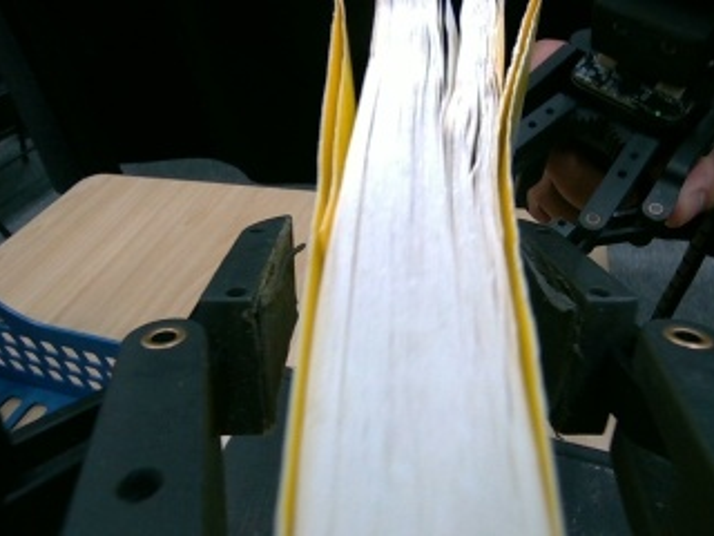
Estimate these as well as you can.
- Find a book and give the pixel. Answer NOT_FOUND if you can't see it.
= (413,336)
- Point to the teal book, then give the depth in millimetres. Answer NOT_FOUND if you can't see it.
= NOT_FOUND
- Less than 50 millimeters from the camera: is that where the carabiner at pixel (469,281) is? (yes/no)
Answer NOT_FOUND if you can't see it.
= NOT_FOUND
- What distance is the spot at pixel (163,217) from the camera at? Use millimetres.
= 526
